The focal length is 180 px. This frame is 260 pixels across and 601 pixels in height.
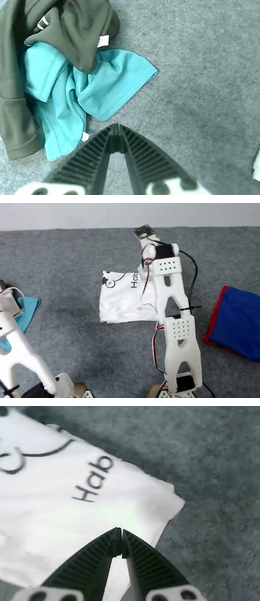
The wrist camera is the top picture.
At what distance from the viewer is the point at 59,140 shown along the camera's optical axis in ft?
0.838

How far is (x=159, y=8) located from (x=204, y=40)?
0.272 feet

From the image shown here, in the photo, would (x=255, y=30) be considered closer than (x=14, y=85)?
No

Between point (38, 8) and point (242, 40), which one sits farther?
point (242, 40)

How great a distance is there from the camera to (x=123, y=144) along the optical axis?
120 mm

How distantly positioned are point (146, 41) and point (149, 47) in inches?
0.43

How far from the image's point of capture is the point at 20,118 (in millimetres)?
225

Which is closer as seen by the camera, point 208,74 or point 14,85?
point 14,85

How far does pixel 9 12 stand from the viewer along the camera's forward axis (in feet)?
0.649

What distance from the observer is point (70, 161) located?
9.2 centimetres

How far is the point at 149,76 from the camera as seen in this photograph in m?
0.261

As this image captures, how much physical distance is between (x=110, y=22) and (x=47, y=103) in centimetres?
14.0

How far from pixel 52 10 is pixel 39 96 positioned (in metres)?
0.105

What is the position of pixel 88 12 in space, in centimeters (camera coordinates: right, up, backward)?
(-4.9, 10.0, -21.6)

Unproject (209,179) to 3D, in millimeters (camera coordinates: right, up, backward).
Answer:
(110, -111, -252)

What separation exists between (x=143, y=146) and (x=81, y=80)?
0.149 metres

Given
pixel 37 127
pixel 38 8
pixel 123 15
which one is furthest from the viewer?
pixel 123 15

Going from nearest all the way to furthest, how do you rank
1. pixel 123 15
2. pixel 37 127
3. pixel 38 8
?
pixel 38 8 < pixel 37 127 < pixel 123 15

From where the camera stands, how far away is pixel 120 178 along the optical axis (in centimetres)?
25.4

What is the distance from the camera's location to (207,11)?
278 millimetres

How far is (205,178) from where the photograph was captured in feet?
0.827

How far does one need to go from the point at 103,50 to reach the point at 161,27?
3.75 inches

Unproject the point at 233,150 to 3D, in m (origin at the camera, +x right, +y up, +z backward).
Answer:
(0.145, -0.073, -0.255)
